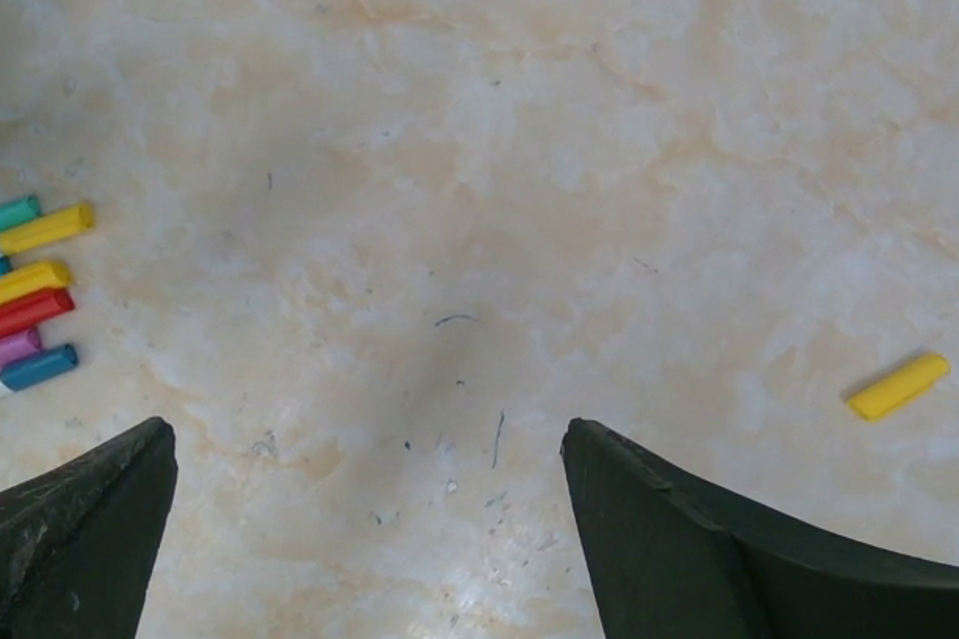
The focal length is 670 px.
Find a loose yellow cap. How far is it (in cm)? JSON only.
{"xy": [900, 385], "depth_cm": 27.8}
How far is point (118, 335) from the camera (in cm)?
29.9
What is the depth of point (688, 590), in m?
0.091
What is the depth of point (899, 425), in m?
0.285
